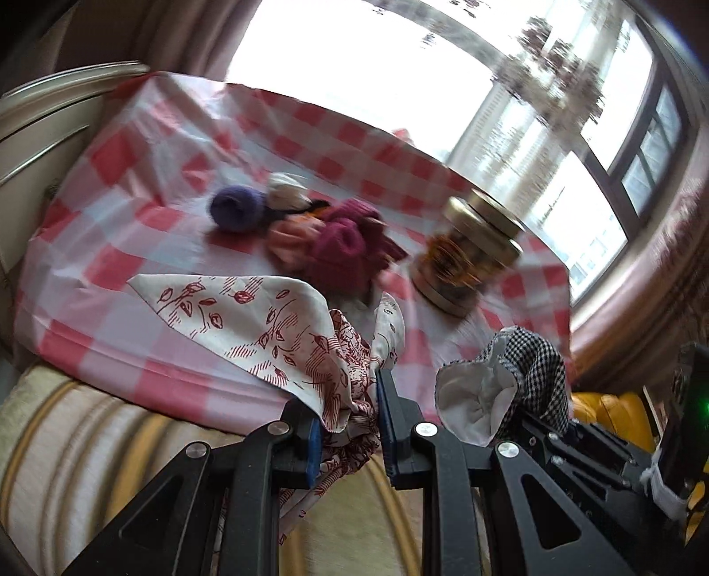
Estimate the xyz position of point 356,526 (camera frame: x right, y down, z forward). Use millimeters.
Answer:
(4, 125, 117)

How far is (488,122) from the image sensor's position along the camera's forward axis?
59.7 centimetres

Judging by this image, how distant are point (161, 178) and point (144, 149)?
51 millimetres

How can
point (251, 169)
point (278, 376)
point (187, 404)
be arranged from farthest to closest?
point (251, 169), point (187, 404), point (278, 376)

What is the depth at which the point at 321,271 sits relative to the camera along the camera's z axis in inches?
10.49

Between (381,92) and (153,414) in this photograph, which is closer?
(153,414)

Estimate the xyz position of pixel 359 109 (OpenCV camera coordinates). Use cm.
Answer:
(2.5, -47.7, 54.2)

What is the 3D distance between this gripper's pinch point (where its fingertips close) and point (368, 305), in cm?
19.3

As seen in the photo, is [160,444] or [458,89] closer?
[160,444]

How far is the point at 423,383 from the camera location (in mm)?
269

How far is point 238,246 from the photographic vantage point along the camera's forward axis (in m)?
0.299

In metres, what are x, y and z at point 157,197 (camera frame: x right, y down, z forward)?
(-0.252, -0.141, 0.272)

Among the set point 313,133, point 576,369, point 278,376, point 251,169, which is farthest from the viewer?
point 576,369

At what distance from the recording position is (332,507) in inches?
4.91

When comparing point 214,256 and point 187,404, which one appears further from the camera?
point 214,256

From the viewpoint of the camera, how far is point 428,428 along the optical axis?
7.7 cm

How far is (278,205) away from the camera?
1.061ft

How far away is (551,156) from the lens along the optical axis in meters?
0.542

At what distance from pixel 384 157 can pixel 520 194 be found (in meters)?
0.435

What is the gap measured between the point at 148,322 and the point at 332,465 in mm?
192

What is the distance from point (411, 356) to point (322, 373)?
0.211 m

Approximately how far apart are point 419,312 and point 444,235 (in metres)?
0.112

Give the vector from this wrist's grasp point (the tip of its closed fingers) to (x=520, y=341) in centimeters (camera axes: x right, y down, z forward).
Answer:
(12.6, -0.8, 4.0)

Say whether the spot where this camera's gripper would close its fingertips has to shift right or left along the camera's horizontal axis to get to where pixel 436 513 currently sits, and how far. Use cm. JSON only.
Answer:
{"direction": "right", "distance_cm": 2.0}

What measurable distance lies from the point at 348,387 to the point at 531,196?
0.837m

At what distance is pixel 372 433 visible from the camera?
0.100 metres

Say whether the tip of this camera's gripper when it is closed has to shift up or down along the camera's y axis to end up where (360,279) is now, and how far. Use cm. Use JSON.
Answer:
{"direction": "up", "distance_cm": 6.0}
